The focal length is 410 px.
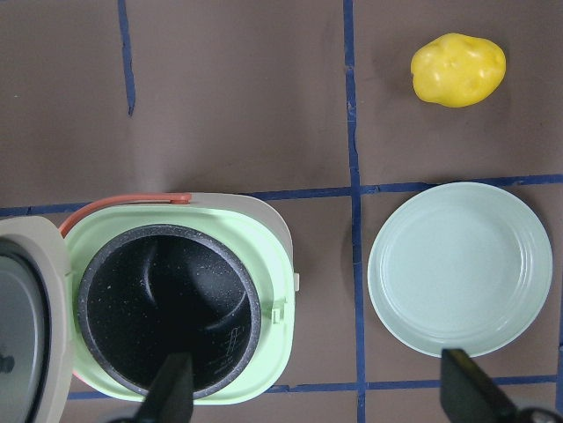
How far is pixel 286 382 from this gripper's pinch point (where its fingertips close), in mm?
367

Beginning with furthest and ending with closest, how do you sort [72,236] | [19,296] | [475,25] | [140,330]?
1. [475,25]
2. [140,330]
3. [72,236]
4. [19,296]

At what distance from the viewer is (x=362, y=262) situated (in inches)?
18.38

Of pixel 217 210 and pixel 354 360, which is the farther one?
pixel 354 360

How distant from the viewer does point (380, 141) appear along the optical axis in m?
0.446

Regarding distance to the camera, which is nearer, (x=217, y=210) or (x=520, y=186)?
(x=217, y=210)

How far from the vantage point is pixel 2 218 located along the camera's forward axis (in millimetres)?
479

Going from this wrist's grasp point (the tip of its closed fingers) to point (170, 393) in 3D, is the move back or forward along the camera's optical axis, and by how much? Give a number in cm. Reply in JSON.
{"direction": "back", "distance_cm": 4.1}

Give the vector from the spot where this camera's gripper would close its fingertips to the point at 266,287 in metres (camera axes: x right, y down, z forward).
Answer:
(-0.026, -0.004, 0.132)

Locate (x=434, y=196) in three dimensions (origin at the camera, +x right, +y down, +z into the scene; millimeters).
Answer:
(158, -14, 436)

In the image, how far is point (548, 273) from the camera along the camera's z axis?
1.455ft

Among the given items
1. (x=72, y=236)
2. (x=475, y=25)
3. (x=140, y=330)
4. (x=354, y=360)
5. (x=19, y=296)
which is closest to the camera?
(x=19, y=296)

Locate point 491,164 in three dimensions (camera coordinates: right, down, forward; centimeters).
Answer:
(22.4, -4.9, 44.4)

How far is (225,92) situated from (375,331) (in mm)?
324

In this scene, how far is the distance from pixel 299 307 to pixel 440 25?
0.345 m

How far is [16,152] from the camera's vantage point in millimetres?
467

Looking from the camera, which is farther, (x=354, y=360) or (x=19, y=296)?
(x=354, y=360)

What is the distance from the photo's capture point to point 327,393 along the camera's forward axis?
1.619 feet

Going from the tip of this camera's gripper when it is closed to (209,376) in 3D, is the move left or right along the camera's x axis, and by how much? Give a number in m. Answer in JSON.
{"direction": "left", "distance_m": 0.068}

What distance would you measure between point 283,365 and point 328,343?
188 mm

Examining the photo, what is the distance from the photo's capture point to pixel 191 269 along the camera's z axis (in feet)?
1.341

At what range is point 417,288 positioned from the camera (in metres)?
0.459

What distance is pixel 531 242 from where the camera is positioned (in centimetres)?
44.1

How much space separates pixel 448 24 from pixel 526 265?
0.274 meters

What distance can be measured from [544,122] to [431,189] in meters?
0.142

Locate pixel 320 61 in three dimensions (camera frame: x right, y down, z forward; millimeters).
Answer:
(36, -158, 437)

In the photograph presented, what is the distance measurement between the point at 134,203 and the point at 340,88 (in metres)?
0.249
